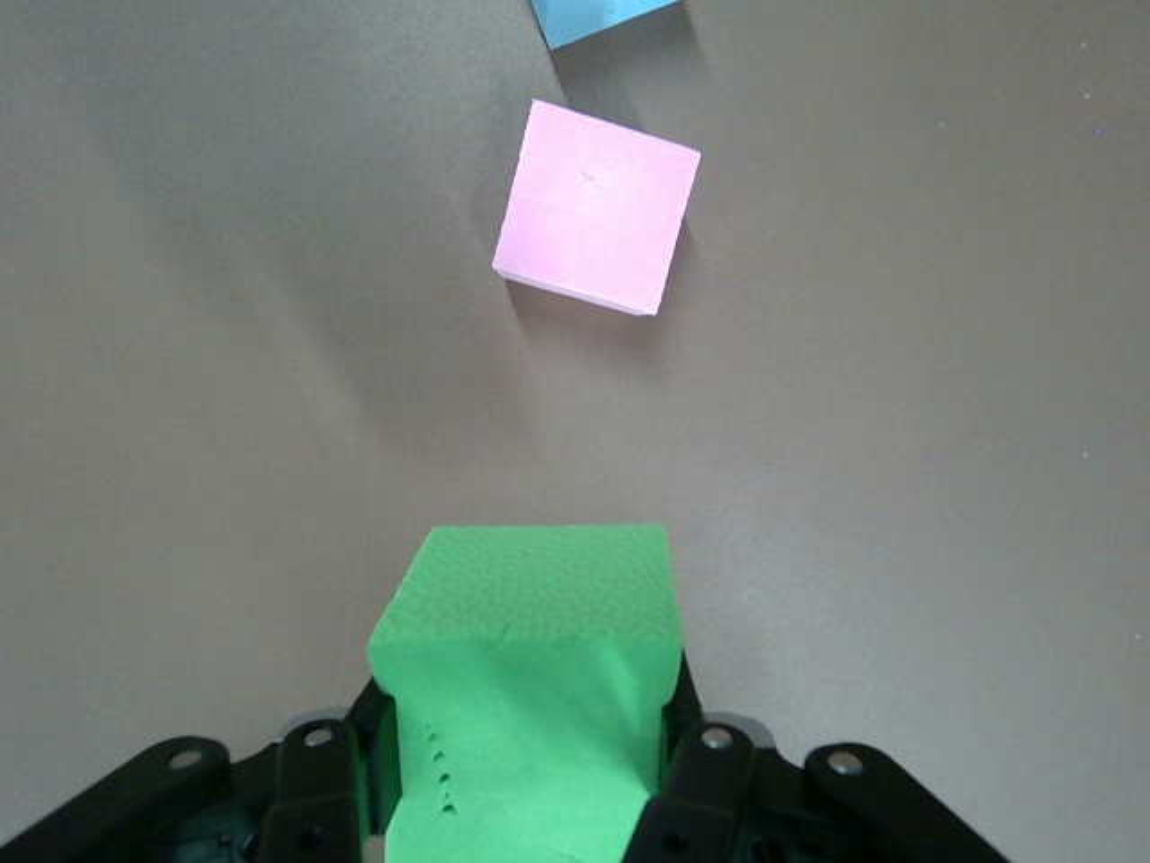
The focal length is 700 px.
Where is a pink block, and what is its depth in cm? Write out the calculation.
Pixel: (597, 204)
Opposite edges: (570, 296), (617, 126)
Span in pixels = √((617 - 570)² + (296 - 126)²) = 176 px
Real span ≈ 6.1 cm
Distance from the camera = focal length · real span / span in pixels = 700 · 6.1 / 176 = 24.3 cm
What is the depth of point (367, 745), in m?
0.120
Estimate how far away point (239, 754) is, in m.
0.344
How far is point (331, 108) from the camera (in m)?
0.295
